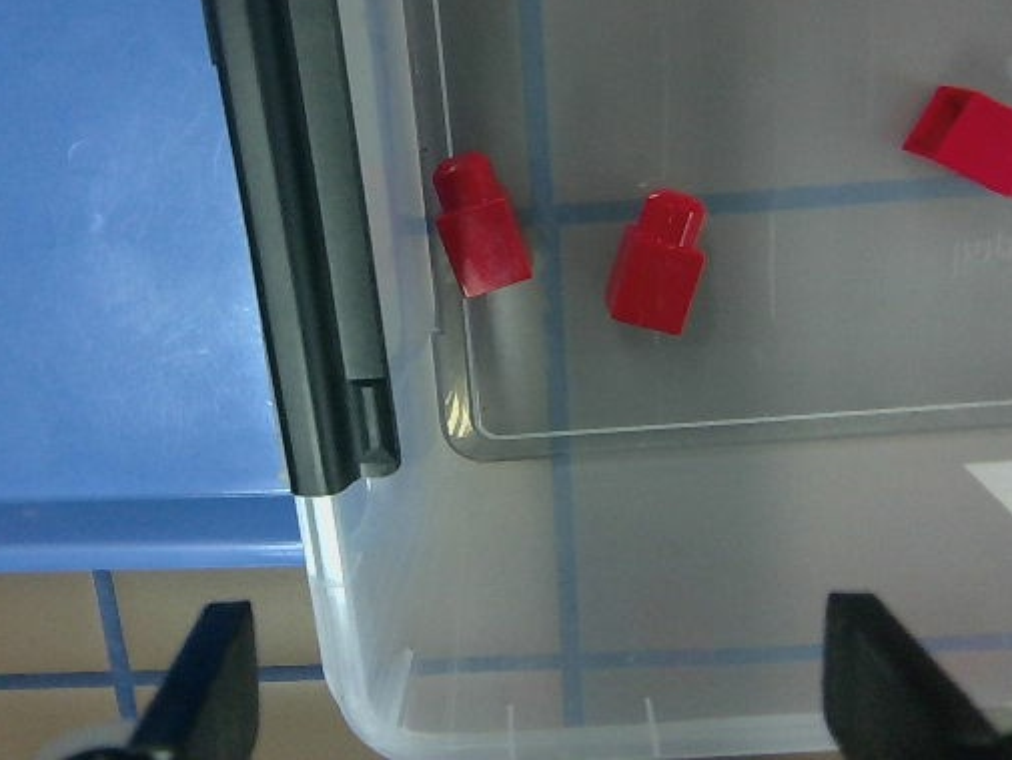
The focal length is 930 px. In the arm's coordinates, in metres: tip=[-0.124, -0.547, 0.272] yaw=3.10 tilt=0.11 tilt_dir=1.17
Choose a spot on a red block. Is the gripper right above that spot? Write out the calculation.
Red block: at (660, 263)
Going straight down, the gripper lands at: (514, 281)
Offset right in the image ≈ 0.059 m
Offset up in the image ≈ 0.015 m
Image right, in the arm's axes = (cos(yaw), sin(yaw)) = (cos(3.10), sin(3.10)) = (-0.999, 0.042)
Image up, in the arm's axes = (-sin(yaw), cos(yaw)) = (-0.042, -0.999)
Move = offset right * image right + offset up * image up = 0.059 * (-0.999, 0.042) + 0.015 * (-0.042, -0.999) = (-0.060, -0.013) m
Goal = tip + move = (-0.124, -0.547) + (-0.060, -0.013) = (-0.184, -0.560) m
Distance to move = sqrt((-0.060)^2 + (-0.013)^2) = 0.061 m
Lined up (within 0.02 m)? 0.061 >= 0.02, so no
